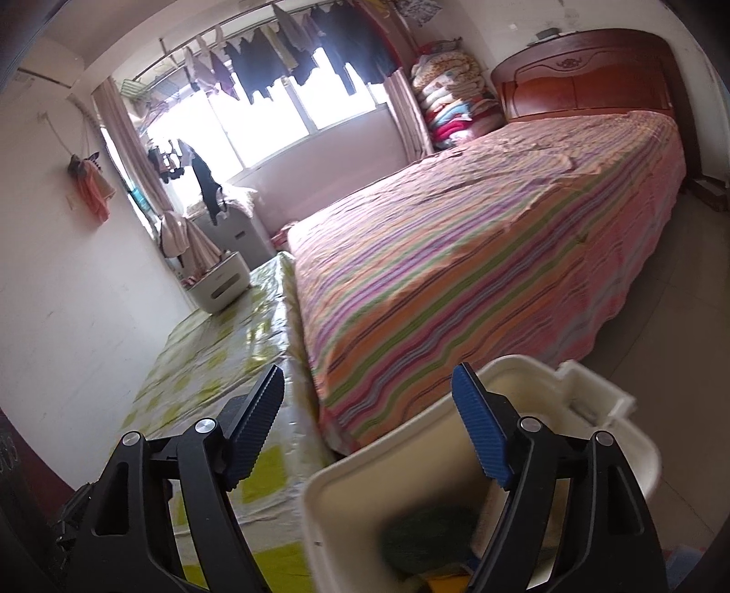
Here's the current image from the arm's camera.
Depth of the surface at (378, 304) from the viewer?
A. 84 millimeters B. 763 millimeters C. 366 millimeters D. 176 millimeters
C
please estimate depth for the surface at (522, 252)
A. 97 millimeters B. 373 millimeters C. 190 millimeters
B
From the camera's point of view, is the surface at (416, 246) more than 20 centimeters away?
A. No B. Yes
B
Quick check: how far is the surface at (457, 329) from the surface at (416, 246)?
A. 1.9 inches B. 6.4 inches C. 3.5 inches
B
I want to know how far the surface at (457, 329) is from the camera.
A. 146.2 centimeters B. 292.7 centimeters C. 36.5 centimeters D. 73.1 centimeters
C
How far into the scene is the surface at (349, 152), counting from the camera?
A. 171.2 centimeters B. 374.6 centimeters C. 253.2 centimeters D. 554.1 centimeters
C
